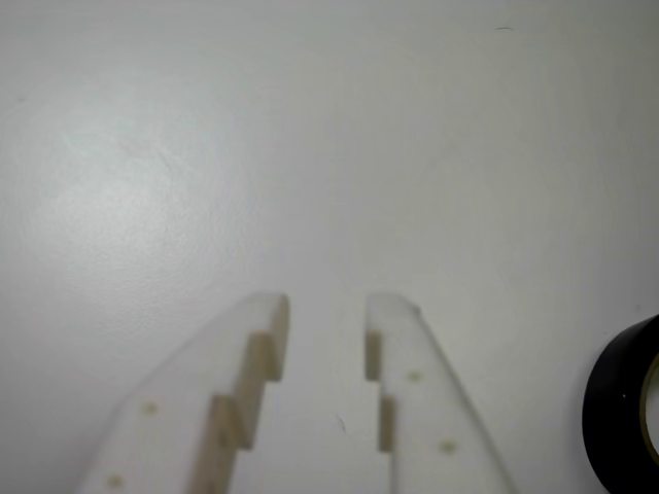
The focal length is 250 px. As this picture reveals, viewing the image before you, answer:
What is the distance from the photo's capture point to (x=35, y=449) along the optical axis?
211mm

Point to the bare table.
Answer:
(309, 124)

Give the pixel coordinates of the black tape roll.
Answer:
[622,412]
